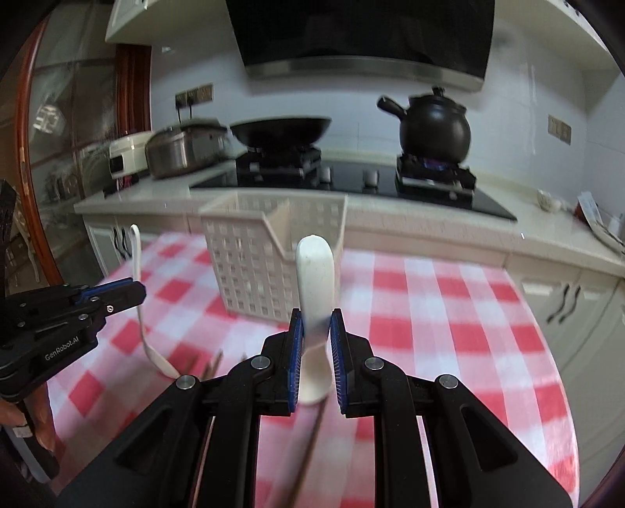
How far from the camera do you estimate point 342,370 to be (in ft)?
0.249

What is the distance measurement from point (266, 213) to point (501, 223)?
1.424 feet

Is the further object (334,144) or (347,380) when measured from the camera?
(334,144)

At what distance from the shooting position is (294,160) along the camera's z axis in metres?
0.615

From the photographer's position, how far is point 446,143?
487mm

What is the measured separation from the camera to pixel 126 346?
0.237 meters

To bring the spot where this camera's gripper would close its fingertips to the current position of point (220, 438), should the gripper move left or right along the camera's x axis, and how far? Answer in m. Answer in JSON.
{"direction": "left", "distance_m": 0.024}

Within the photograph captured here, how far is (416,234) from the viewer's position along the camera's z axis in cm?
39.3

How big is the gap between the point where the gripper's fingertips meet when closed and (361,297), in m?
0.223

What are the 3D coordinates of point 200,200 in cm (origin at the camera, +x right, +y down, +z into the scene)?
(-24.5, -12.6, 46.9)

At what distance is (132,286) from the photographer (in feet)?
0.481

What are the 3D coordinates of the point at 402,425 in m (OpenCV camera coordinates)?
(0.023, 0.043, 0.048)

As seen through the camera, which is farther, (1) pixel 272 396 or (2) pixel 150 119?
(2) pixel 150 119

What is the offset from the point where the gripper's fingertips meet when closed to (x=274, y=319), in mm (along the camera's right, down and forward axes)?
(-49, 39, 159)

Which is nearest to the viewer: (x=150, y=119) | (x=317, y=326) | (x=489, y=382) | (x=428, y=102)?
(x=317, y=326)

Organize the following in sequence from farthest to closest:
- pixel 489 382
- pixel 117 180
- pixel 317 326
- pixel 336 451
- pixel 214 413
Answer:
1. pixel 117 180
2. pixel 489 382
3. pixel 336 451
4. pixel 317 326
5. pixel 214 413

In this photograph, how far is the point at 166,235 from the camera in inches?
21.26

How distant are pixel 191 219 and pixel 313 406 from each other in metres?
0.504

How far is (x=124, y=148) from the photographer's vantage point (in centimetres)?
74.6

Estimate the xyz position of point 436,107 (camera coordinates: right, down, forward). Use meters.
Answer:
(0.309, -0.379, 0.462)

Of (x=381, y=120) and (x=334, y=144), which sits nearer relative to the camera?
(x=381, y=120)

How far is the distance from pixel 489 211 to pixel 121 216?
1.028 metres

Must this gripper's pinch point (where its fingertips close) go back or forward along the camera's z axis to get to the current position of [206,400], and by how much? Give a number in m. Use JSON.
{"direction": "back", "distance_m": 0.067}

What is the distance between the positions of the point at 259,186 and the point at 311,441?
1.592 feet

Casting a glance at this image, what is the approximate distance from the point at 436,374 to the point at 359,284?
0.184m

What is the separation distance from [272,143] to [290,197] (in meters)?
0.402

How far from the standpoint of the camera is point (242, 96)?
0.862m
